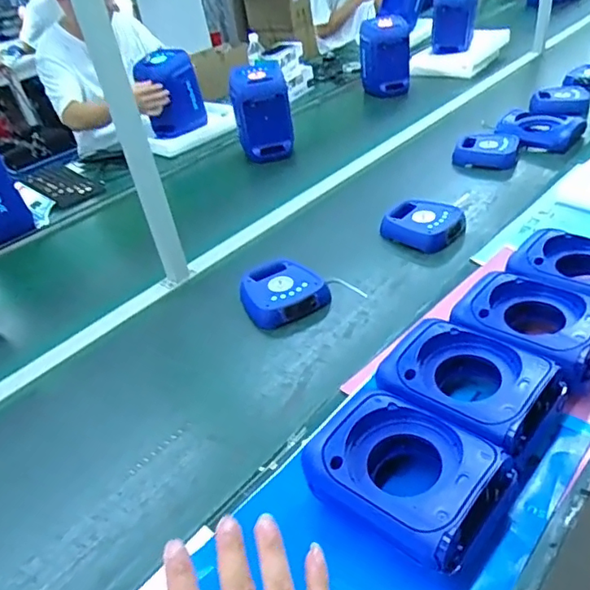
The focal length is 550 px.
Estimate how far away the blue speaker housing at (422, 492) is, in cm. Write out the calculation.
Edges: (327, 423), (492, 527)
Real span: about 25.3 cm
Span in pixels = sqrt((492 - 327)^2 + (527 - 423)^2) = 195 px
Distance from the camera = focal length * real span / span in pixels = 550 * 25.3 / 195 = 71.4 cm
